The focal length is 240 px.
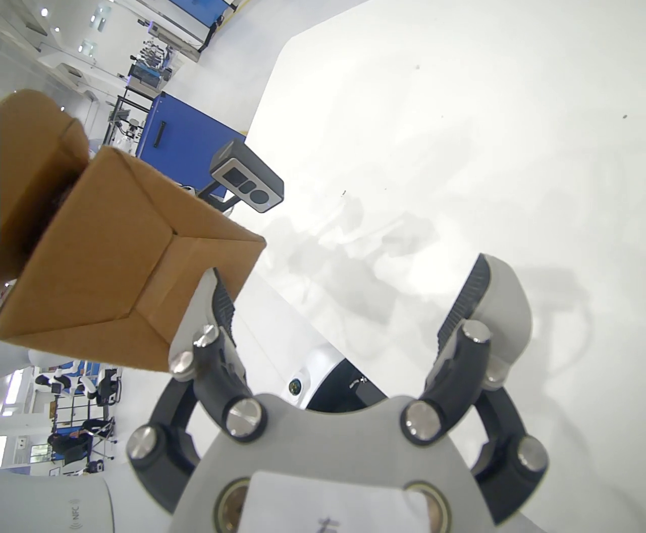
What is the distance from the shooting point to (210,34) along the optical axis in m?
4.72

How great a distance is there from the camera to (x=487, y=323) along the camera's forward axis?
0.07 m

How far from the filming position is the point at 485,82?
0.27 meters

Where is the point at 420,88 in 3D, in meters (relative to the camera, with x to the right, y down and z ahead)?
(0.127, -0.230, 0.330)

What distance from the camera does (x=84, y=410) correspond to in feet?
12.96

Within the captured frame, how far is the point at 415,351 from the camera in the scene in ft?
0.86

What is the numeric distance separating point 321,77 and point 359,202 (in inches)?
13.32

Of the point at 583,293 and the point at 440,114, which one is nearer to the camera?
the point at 583,293

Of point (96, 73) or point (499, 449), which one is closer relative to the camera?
point (499, 449)

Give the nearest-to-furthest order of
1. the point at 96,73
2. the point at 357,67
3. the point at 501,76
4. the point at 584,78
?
the point at 584,78, the point at 501,76, the point at 357,67, the point at 96,73

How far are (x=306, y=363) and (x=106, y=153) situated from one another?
803mm

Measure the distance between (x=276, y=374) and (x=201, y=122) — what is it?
1.55 m

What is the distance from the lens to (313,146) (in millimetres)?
468

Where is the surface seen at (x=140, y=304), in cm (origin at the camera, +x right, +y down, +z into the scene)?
(-8.7, 2.3, 10.7)

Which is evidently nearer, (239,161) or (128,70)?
(239,161)

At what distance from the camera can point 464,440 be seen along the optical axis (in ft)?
0.70

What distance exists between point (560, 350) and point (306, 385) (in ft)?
2.19

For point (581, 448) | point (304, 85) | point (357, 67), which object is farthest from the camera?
point (304, 85)

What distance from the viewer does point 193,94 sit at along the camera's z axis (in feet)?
16.16

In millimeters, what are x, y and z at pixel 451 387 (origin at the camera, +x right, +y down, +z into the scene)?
(31, 34, 60)

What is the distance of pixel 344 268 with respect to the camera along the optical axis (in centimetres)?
35.2

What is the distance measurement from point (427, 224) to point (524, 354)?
0.15 metres

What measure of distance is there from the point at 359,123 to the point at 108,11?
7.48 meters
